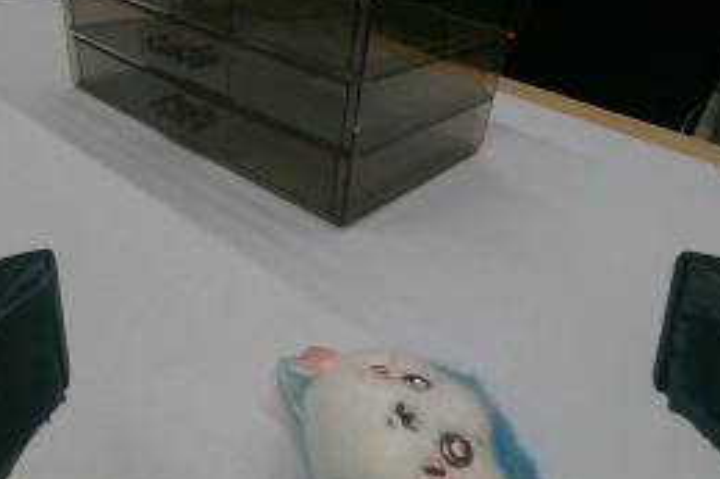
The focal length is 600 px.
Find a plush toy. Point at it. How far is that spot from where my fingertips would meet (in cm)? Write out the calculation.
Where the fingertips would meet: pixel (353, 276), depth: about 11.2 cm
Plush toy: pixel (414, 461), depth: about 13.3 cm
Ahead = object depth - fingertip depth = 13.3 - 11.2 = 2.1 cm
Right of the fingertips: about 1.5 cm
Down from the fingertips: about 4.3 cm
Distance = sqrt(ahead^2 + right^2 + down^2) = sqrt(2.1^2 + 1.5^2 + 4.3^2) = 5.0 cm
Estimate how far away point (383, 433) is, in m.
0.136
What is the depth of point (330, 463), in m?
0.142
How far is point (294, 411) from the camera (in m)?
0.184
